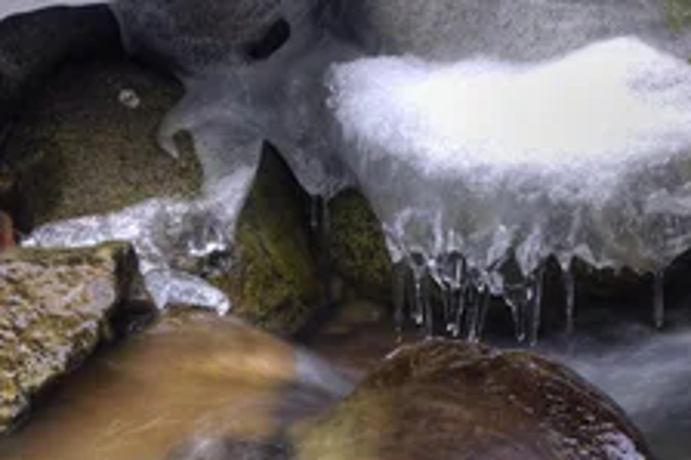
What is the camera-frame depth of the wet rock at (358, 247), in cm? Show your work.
Edge pixels: (345, 188), (387, 307)
Actual span parallel to the image plane ≈ 29.5 cm
Span in the image = √((387 − 345)² + (307 − 188)²) = 126 px
Focal length ≈ 1920 px
Distance = focal length × actual span ÷ span in the image = 1920 × 29.5 ÷ 126 = 449.5 cm
